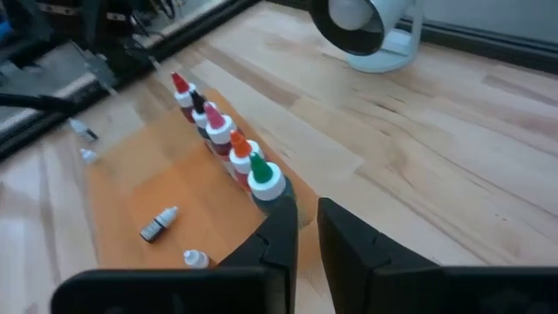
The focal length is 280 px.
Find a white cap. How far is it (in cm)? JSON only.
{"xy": [266, 191], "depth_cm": 21.3}
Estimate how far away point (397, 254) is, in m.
0.064
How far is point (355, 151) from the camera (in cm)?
33.4
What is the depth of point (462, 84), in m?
0.353
